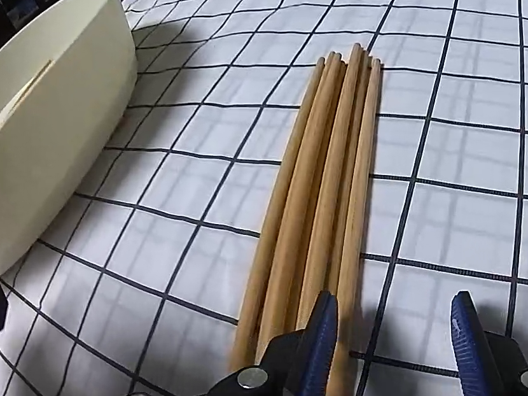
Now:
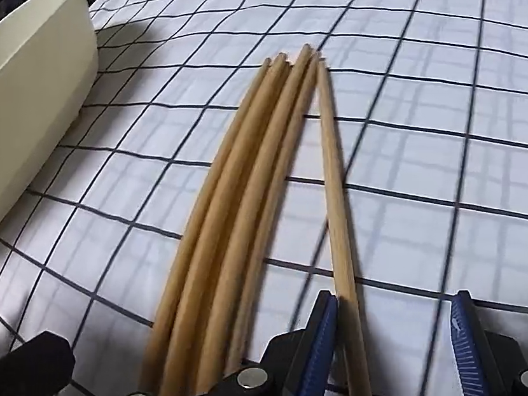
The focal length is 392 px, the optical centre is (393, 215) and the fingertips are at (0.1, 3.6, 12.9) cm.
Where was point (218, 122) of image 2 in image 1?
[278, 121]
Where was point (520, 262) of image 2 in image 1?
out of view
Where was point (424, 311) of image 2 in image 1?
[499, 293]
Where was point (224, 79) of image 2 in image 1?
[277, 79]
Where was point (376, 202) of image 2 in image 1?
[447, 195]
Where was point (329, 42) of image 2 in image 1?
[378, 41]
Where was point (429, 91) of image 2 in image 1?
[481, 89]
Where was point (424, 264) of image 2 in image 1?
[497, 251]
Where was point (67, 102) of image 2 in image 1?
[113, 103]
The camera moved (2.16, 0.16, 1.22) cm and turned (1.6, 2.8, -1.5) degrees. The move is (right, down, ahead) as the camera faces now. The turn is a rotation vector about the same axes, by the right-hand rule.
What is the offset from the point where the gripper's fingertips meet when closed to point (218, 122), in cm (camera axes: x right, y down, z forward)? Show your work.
Match in image 1: (278, 121)
Lens distortion: too large to triangulate
Depth by eye ≈ 18.8 cm
Right of the camera ≈ -9.2 cm
Down from the camera ≈ -4.9 cm
Offset = (right, down, depth) − fingertips = (-9.2, -4.9, 18.8) − (0.1, 3.6, 12.9) = (-9.3, -8.5, 5.9) cm
If I closed now, would that point be between the fingertips? no
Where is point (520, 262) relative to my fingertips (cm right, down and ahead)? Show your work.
Match in image 1: out of view, so can't triangulate
Depth by eye ≈ 13.8 cm
Right of the camera ≈ 4.7 cm
Down from the camera ≈ 1.7 cm
Offset = (right, down, depth) − fingertips = (4.7, 1.7, 13.8) − (0.1, 3.6, 12.9) = (4.6, -1.9, 0.9) cm
If I closed now, would that point be between the fingertips? maybe
